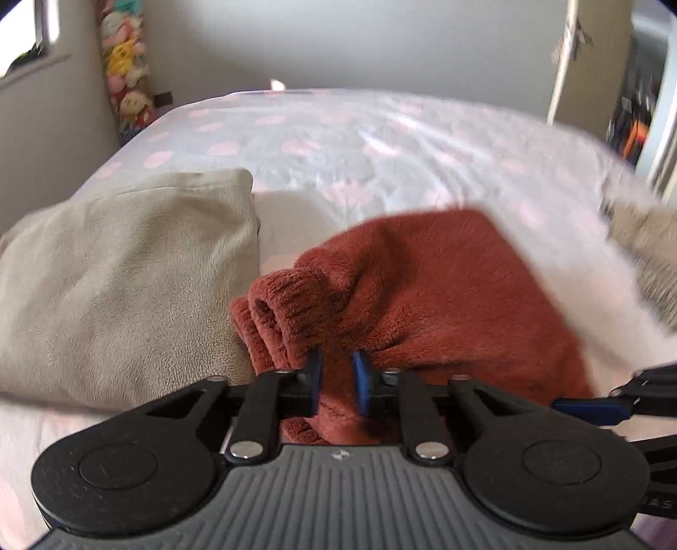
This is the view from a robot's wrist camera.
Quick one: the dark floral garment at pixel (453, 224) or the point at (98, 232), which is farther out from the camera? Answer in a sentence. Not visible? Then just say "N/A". N/A
How much distance lies between the point at (342, 119) and the rust-red fleece garment at pixel (423, 296), point to point? Measure in mm. Tell me briefly. Not visible? Then just say "N/A". Just about 632 millimeters.
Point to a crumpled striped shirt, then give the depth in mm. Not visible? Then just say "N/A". N/A
